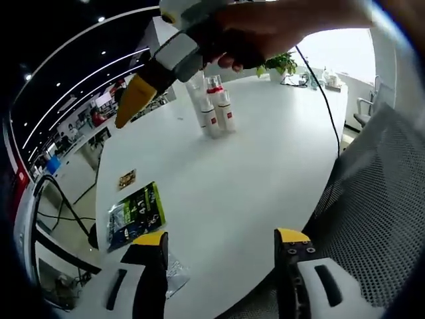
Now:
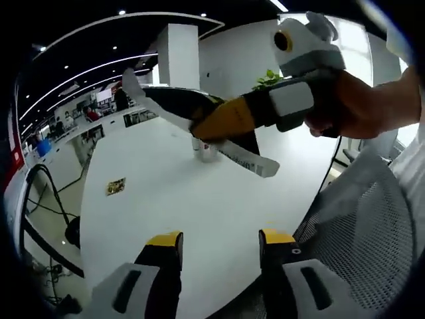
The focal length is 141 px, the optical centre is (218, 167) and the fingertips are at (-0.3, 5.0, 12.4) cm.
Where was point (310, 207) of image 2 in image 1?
[330, 175]
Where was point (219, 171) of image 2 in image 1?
[230, 145]
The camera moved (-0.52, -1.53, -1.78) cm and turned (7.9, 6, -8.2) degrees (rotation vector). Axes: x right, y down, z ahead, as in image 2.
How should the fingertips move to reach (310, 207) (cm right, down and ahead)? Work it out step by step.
In image 1: (330, 175)
Lens distortion: too large to triangulate
Estimated depth ≈ 24.8 cm
Right of the camera ≈ 19.8 cm
Down from the camera ≈ 8.6 cm
From the fingertips = (right, down, depth) - fingertips = (19.8, 8.6, 24.8) - (-0.3, 5.0, 12.4) = (20.1, 3.6, 12.4) cm
If I closed now, would that point be between the fingertips? no
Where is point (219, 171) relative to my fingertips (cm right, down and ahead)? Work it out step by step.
In image 1: (230, 145)
Lens distortion: small
Without the rotation = (230, 145) rotated by (-7.9, -6, 8.2) degrees = (217, 165)
Shift in y = 165 - 171 = -6 px, too small to triangulate
Estimated depth ≈ 36.7 cm
Right of the camera ≈ 0.2 cm
Down from the camera ≈ 1.2 cm
From the fingertips = (right, down, depth) - fingertips = (0.2, 1.2, 36.7) - (-0.3, 5.0, 12.4) = (0.5, -3.8, 24.3) cm
If I closed now, would that point be between the fingertips? no
